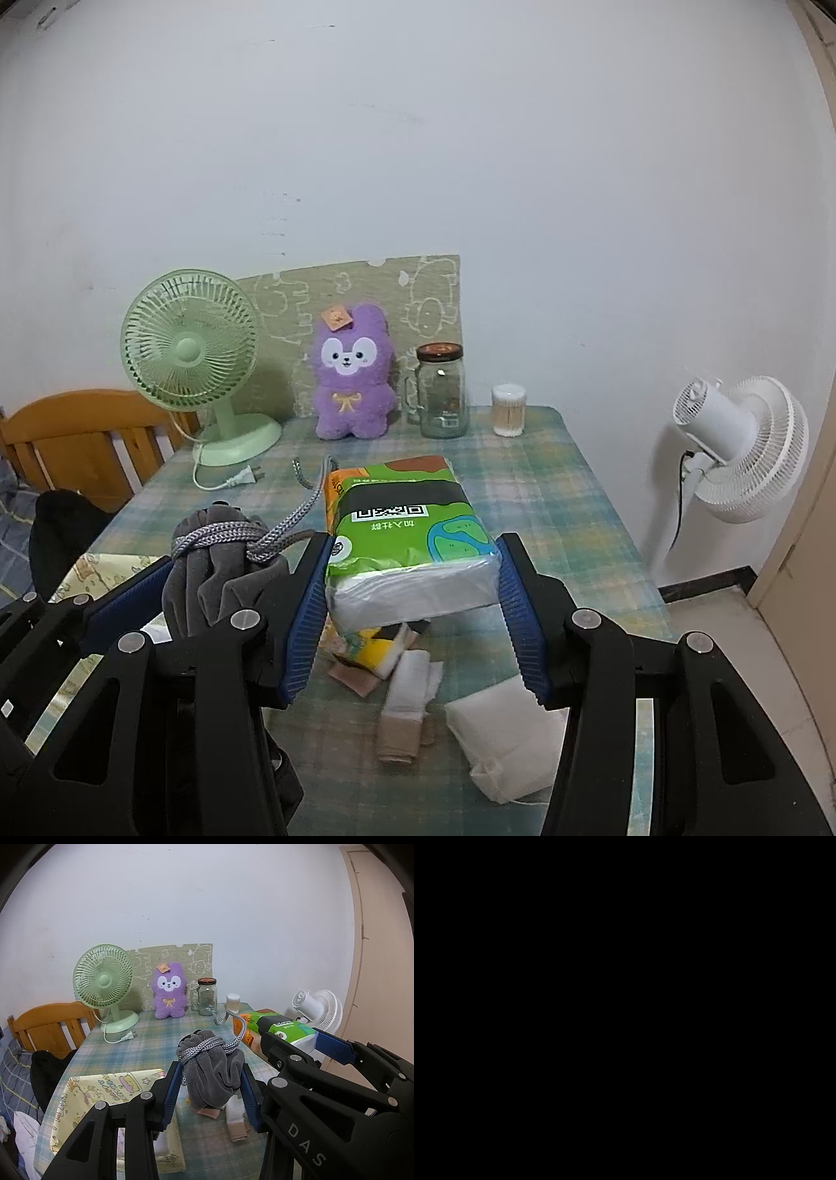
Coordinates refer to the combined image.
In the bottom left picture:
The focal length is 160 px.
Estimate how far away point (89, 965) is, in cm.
36.1
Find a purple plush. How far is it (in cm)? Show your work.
Pixel: (169, 994)
Opposite edges: (167, 970), (171, 1017)
Apparent size = sqrt((171 - 167)^2 + (1017 - 970)^2) = 47 px
Actual size: about 18.7 cm
Distance from the camera = focal length * actual size / apparent size = 160 * 18.7 / 47 = 63.7 cm
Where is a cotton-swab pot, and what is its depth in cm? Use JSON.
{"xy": [233, 1001], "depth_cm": 62.9}
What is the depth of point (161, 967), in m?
0.59
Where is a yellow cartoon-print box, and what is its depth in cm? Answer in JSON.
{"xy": [103, 1092], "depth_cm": 22.8}
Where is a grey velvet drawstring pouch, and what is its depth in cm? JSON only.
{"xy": [214, 1072], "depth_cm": 10.5}
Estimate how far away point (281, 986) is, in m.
0.78
